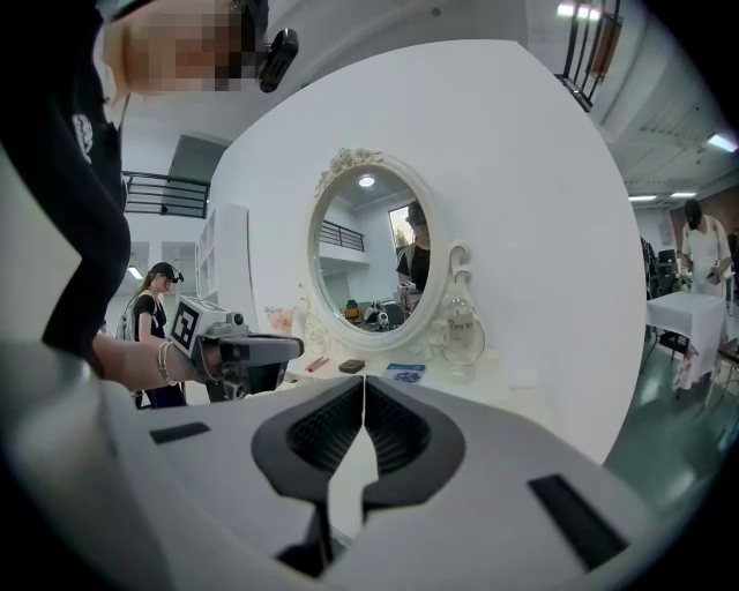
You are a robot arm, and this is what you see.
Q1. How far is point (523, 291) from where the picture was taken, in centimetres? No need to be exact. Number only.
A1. 35

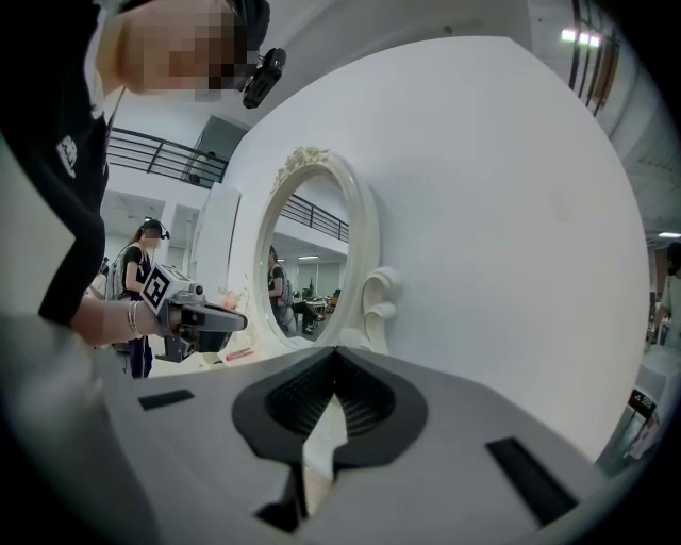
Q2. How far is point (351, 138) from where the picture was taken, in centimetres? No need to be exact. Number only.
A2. 40

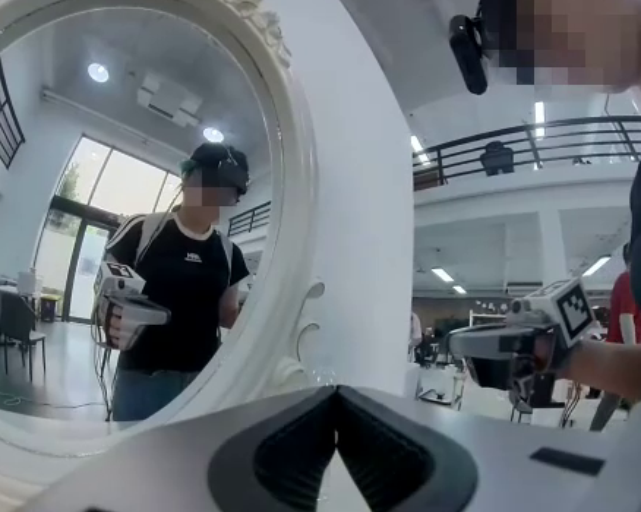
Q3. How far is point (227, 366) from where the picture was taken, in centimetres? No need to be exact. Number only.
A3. 23

